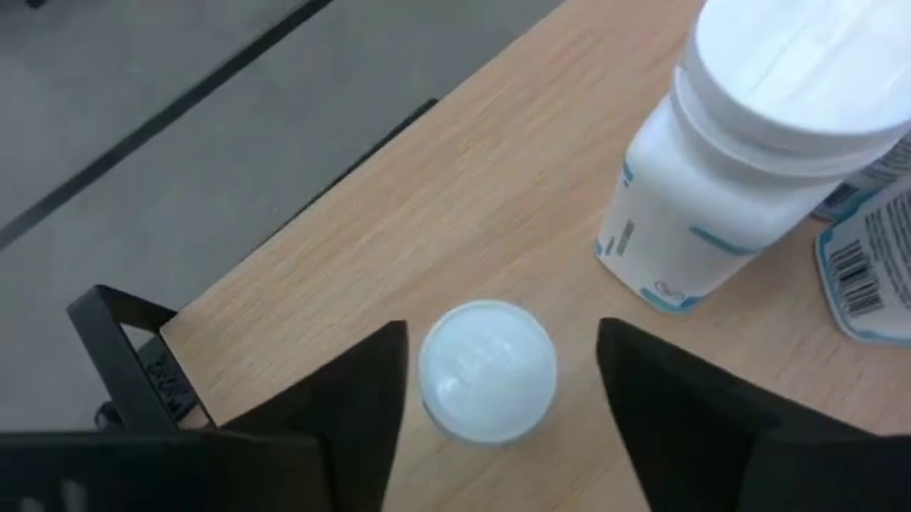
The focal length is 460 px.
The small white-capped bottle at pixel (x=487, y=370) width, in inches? 1.0 in
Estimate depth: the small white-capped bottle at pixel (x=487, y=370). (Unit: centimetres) 8.3 cm
